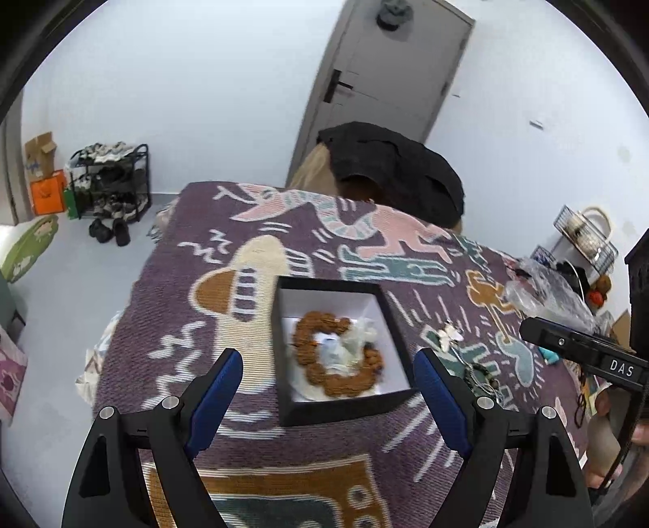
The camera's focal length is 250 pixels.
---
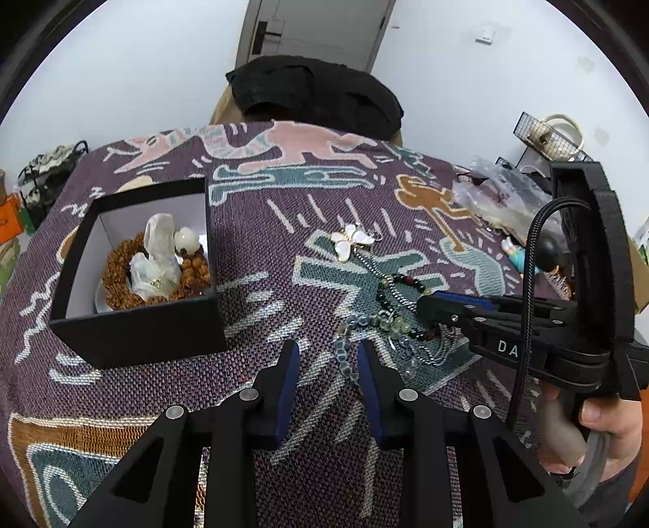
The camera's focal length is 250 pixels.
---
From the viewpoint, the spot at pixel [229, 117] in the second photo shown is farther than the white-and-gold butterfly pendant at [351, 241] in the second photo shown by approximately 0.224 m.
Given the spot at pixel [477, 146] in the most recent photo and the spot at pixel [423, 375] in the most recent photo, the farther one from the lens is the spot at pixel [477, 146] in the most recent photo.
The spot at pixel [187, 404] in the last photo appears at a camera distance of 0.119 m.
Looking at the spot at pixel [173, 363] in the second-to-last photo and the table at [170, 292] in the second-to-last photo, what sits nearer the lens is the spot at pixel [173, 363] in the second-to-last photo.
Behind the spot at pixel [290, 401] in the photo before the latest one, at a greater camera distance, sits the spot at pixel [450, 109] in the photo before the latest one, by 1.109 m.
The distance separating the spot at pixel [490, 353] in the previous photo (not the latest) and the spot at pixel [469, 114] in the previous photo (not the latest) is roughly 1.534 m.
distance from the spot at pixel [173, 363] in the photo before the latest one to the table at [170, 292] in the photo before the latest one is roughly 0.081 m
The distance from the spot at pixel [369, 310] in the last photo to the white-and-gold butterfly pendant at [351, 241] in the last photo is 0.070 m.
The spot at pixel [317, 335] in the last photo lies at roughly 0.172 m from the camera.
